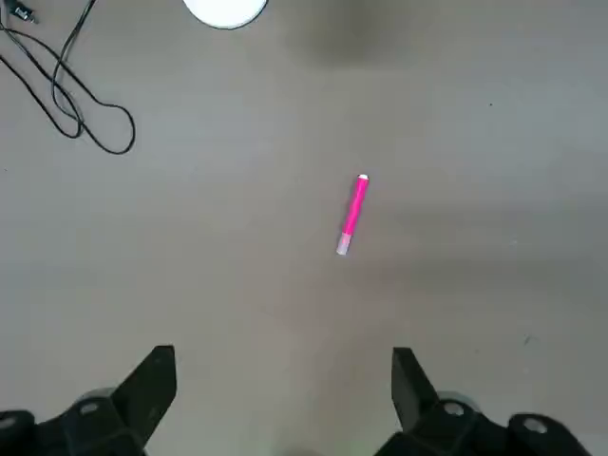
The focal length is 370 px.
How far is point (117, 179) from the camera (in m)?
0.603
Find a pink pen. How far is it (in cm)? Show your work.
Location: (362, 180)
Endpoints: (341, 255), (364, 175)
Apparent size = sqrt((364 - 341)^2 + (255 - 175)^2) = 83 px
True size ≈ 13.4 cm
Depth = focal length * true size / apparent size = 370 * 13.4 / 83 = 59.7 cm
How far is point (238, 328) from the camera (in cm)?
63.9
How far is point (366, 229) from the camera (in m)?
0.601
